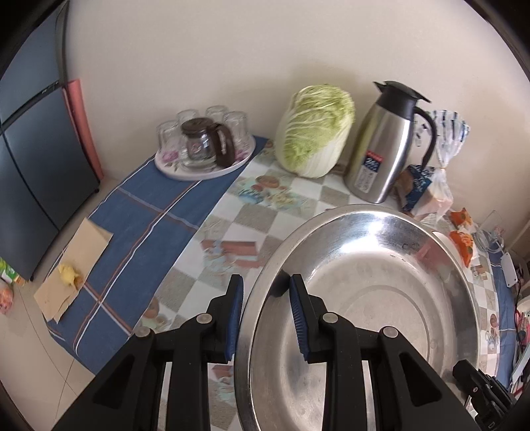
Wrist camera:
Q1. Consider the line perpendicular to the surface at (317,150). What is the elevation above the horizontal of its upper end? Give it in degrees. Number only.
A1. 0

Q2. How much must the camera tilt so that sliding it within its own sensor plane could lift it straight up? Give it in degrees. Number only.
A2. 48

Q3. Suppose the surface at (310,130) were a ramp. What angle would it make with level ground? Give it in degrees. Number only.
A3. 80

